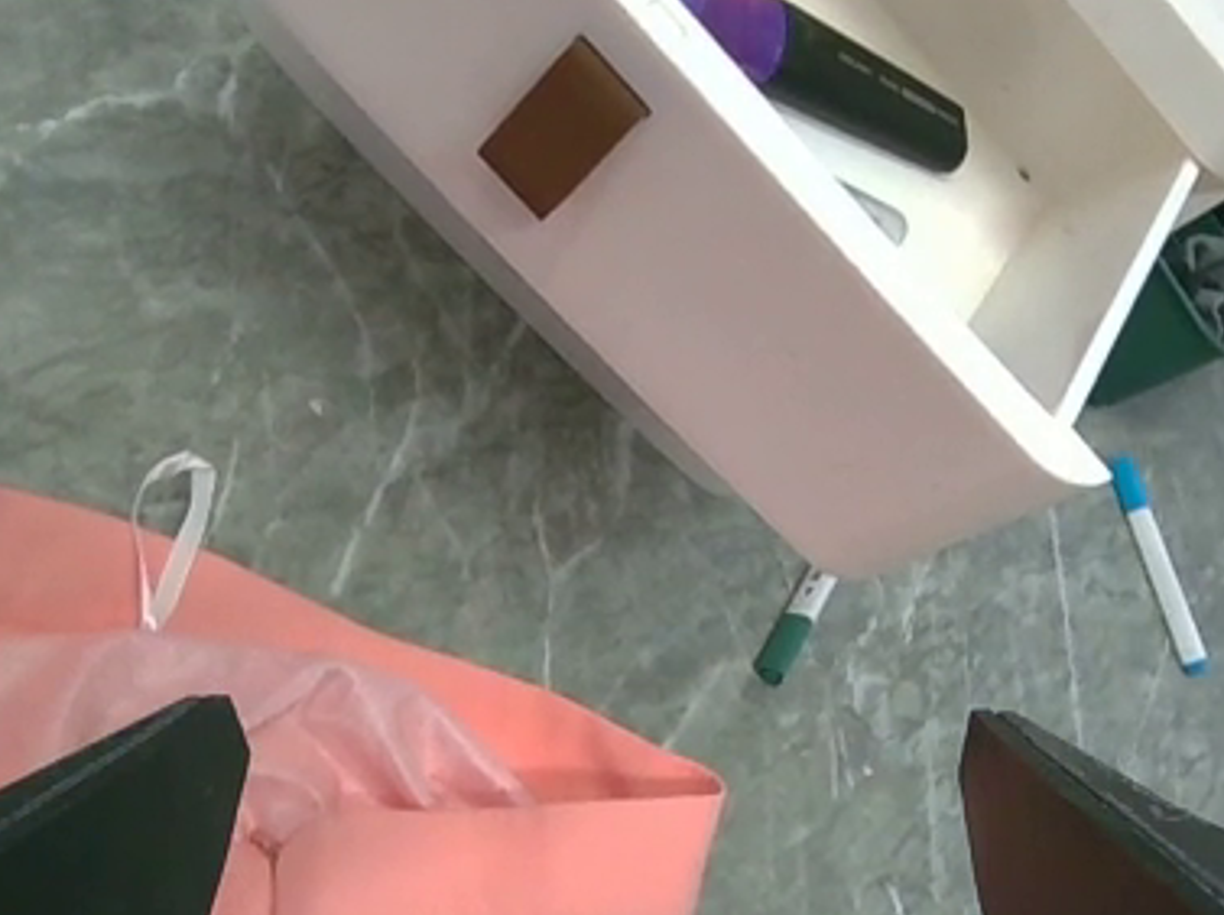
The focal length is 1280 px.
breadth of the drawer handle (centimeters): 2.0
